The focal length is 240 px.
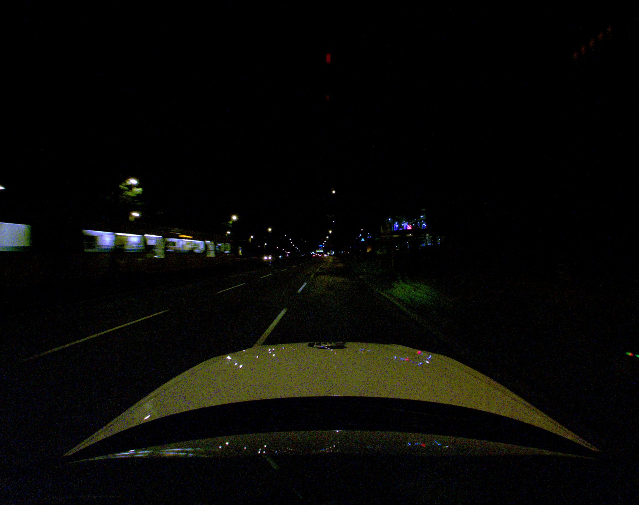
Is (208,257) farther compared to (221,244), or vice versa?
(221,244)

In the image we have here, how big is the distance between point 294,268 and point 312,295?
15.9 meters

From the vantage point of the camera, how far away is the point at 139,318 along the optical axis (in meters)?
5.91

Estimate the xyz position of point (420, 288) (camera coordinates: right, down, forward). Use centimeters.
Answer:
(273, 106, 677)

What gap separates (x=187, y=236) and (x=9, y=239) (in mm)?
10043

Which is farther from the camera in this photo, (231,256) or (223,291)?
(231,256)

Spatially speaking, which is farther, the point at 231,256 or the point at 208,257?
the point at 231,256

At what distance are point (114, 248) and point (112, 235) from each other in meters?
3.84

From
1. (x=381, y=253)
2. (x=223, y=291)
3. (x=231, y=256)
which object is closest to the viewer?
(x=223, y=291)

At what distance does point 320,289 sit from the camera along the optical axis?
10.1 m

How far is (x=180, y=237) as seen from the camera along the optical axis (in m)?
19.1

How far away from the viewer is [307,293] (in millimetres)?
9269

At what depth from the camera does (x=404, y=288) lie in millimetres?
7593

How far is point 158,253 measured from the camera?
16.6m

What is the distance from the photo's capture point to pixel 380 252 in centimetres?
5360

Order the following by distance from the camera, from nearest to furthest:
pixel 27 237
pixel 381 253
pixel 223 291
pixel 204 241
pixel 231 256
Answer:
pixel 223 291
pixel 27 237
pixel 204 241
pixel 231 256
pixel 381 253

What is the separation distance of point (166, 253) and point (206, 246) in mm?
5400

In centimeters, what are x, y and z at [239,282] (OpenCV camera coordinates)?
(-469, 171, 1334)

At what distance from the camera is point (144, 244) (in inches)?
606

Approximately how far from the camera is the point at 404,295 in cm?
720

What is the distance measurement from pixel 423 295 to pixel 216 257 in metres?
22.9

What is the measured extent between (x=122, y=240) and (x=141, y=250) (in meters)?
1.74

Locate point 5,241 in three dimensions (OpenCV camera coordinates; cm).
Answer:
(-1356, -41, 1019)
